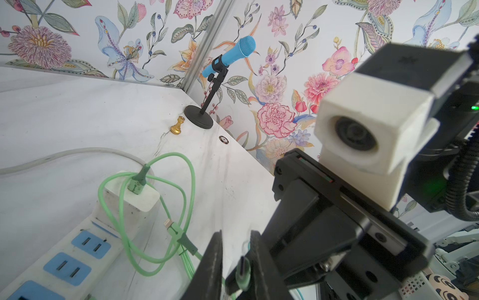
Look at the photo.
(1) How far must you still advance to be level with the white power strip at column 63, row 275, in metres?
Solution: 0.023 metres
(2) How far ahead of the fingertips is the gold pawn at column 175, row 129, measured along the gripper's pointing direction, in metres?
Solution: 0.364 metres
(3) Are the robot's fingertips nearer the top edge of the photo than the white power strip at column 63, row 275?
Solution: Yes
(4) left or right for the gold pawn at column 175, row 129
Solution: Left
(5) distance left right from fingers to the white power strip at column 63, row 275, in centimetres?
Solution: Left 15.6 centimetres
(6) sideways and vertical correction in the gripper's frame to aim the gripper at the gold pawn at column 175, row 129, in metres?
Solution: Left 0.167 metres and down 0.080 metres
